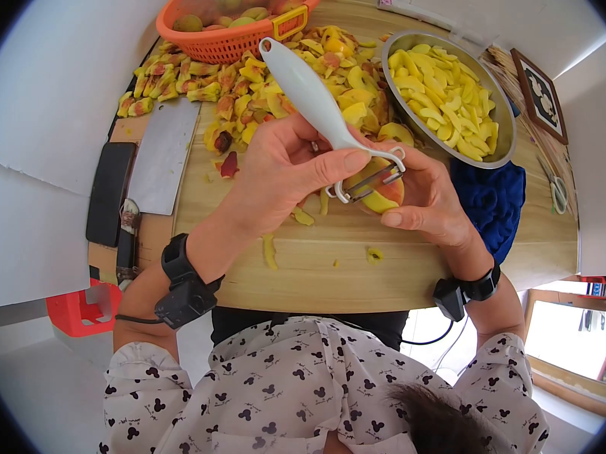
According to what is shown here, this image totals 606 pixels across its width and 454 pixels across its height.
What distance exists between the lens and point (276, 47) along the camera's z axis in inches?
5.25

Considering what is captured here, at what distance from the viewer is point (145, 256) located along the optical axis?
0.270 metres

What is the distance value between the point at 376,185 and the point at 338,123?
0.057 meters

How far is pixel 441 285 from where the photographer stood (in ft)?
0.831

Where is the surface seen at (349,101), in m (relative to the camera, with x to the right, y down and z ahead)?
(0.055, -0.149, 0.246)

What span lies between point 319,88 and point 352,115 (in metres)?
0.116

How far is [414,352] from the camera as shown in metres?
1.015

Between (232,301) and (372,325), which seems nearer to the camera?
(232,301)

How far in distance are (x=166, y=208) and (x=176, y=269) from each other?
0.112 m

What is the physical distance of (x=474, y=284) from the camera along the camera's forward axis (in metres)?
0.229

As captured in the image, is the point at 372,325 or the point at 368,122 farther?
the point at 372,325

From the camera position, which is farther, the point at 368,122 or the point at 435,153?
the point at 435,153

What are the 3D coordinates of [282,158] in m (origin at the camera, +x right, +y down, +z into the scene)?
(-0.015, -0.049, 0.164)

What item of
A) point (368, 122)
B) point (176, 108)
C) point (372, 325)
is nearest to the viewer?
point (368, 122)

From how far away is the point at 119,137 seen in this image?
27.4cm

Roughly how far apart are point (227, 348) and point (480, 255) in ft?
1.462

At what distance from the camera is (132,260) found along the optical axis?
0.253 meters

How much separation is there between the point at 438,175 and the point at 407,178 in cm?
3.6

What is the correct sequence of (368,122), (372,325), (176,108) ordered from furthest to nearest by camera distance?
(372,325)
(176,108)
(368,122)

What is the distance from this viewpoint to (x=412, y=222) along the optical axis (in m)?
0.182

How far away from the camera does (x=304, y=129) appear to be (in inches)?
6.59

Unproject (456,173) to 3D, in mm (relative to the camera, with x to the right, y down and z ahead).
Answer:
(226, -78, 282)

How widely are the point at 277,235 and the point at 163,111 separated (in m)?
0.268
